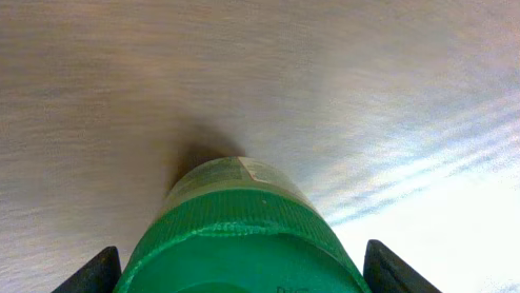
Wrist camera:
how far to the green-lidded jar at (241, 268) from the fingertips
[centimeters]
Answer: 2.3cm
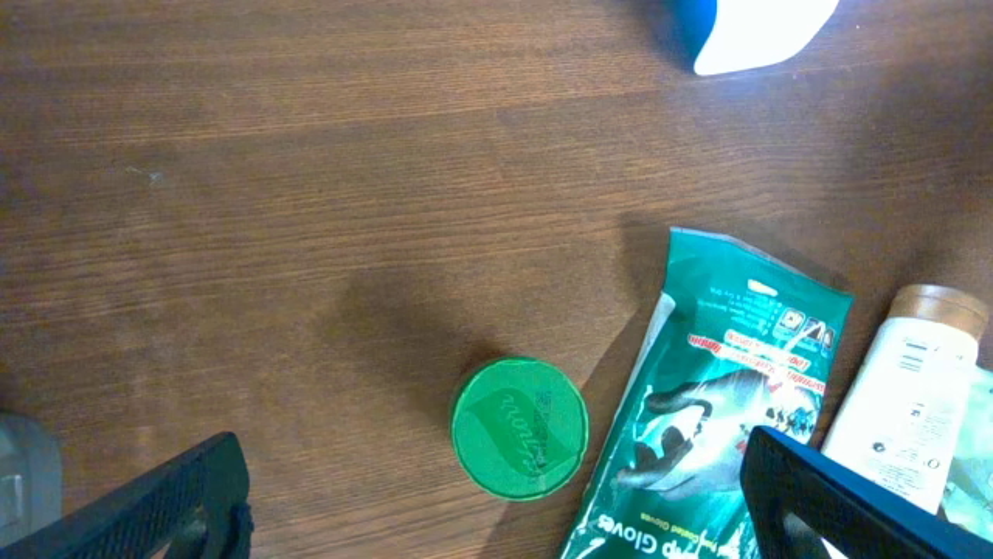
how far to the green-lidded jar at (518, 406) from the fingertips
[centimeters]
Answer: 15.2cm
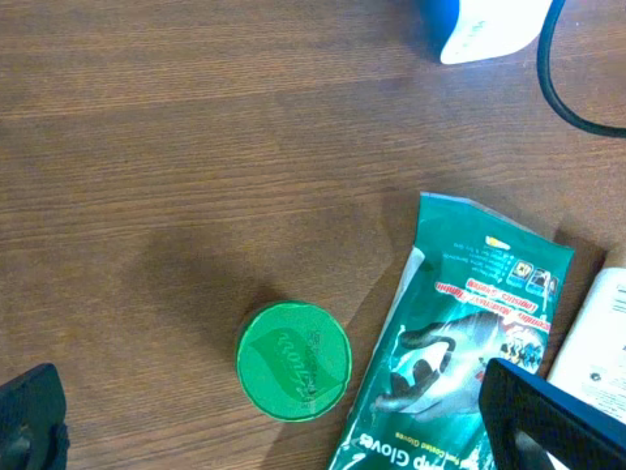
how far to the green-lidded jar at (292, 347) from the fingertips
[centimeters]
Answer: 15.2cm
